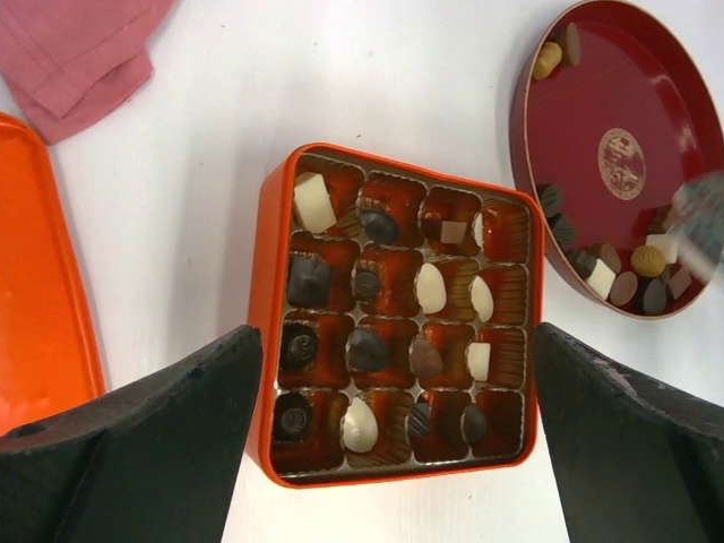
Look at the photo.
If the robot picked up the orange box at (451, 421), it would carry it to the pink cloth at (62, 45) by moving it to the left in the frame.
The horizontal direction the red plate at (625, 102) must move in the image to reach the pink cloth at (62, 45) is left.
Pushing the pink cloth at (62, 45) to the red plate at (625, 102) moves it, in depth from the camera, farther
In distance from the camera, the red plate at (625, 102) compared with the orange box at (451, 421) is farther.
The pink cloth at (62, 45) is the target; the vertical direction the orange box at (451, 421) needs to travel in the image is up.
